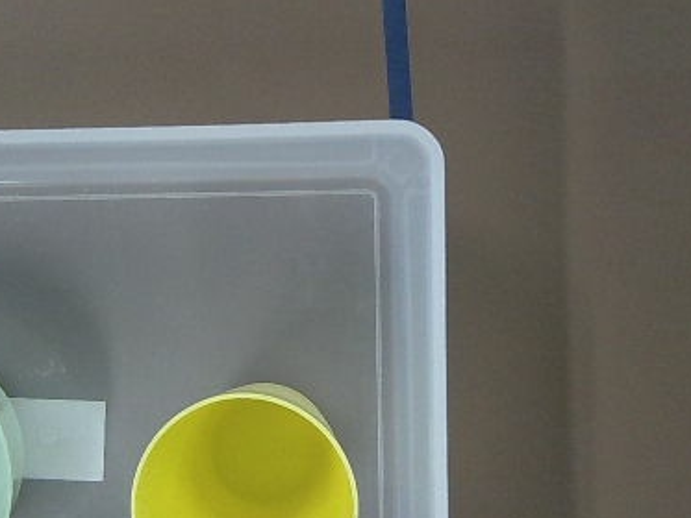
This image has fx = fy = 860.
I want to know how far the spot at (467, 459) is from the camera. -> Its depth is about 37.5 cm.
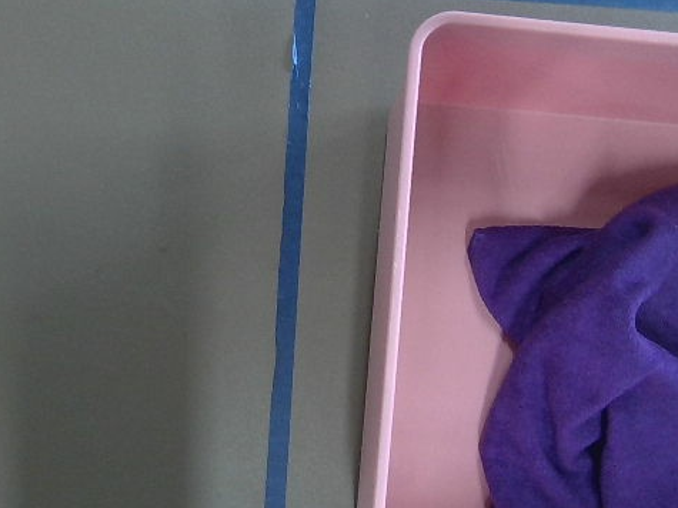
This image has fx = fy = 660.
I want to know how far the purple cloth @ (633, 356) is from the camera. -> Its depth is about 27.7 cm.
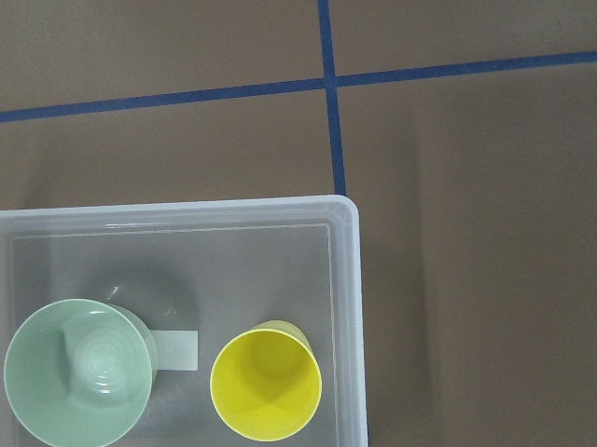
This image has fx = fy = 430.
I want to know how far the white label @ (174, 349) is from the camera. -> Its depth is about 38.2 cm.
